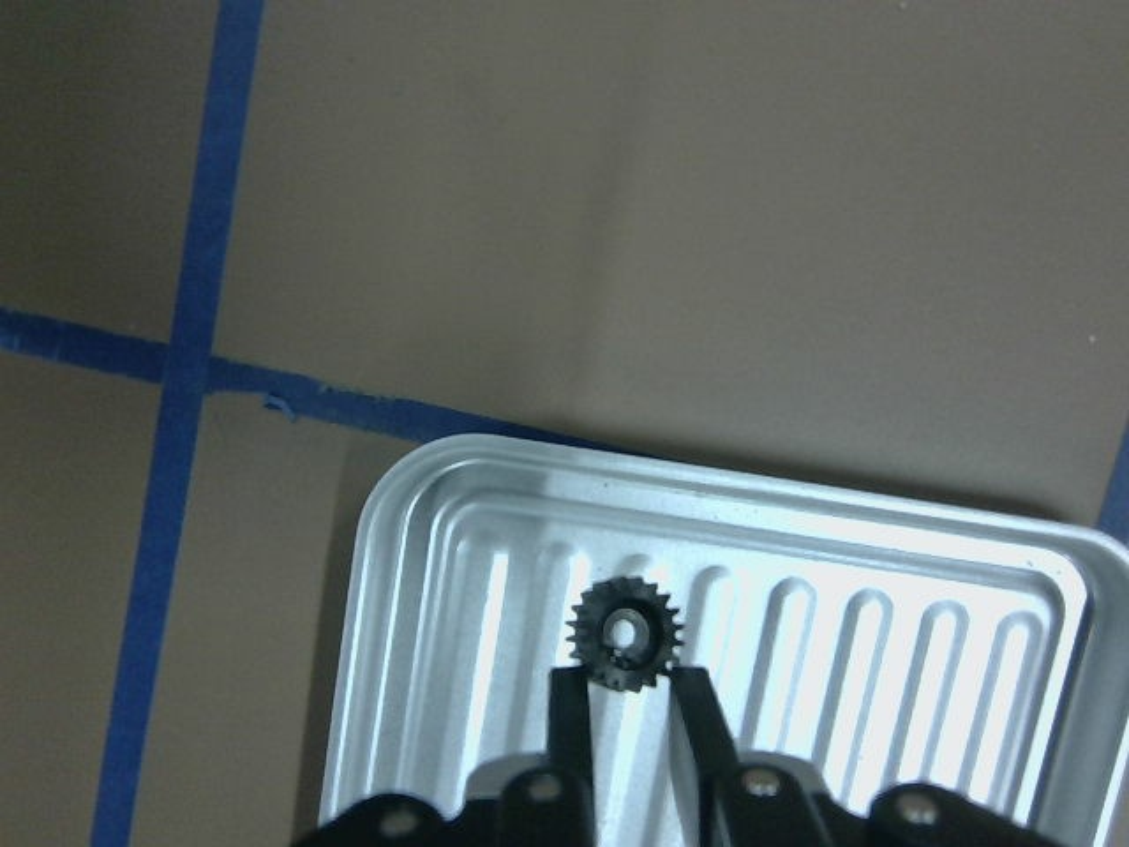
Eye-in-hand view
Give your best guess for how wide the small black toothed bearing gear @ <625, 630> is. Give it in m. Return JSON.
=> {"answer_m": 0.021}
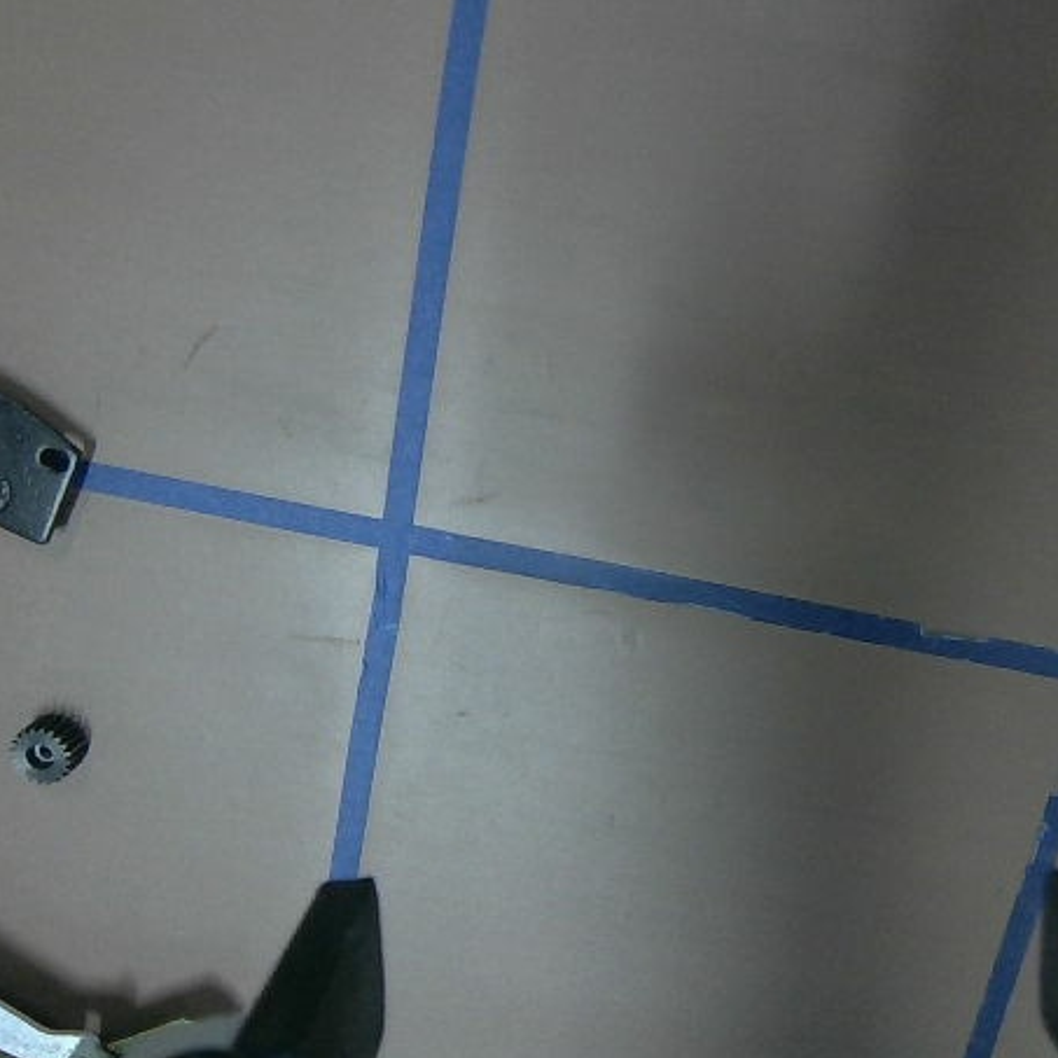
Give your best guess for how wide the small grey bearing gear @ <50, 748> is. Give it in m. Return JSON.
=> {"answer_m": 0.025}
